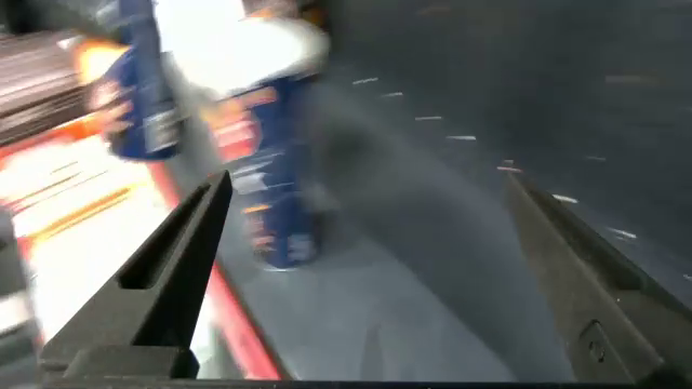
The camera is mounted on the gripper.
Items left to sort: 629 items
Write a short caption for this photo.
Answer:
Gripper jaws near blurry blue containers
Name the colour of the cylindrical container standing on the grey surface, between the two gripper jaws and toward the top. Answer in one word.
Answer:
Blue
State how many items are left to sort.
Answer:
629 items
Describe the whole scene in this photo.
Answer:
Two dark gripper jaws reach in from the lower left and lower right over a smooth dark grey surface. Blurry dark blue cylindrical containers with printed labels are at the upper left, near a bright area with a red edge. The image is tilted and blurred by motion.
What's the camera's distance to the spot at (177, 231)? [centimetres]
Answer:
9.6 cm from the camera.
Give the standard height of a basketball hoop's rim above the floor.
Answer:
10 feet (about 3.05 m)
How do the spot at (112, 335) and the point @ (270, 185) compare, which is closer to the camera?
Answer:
The spot at (112, 335) is closer.
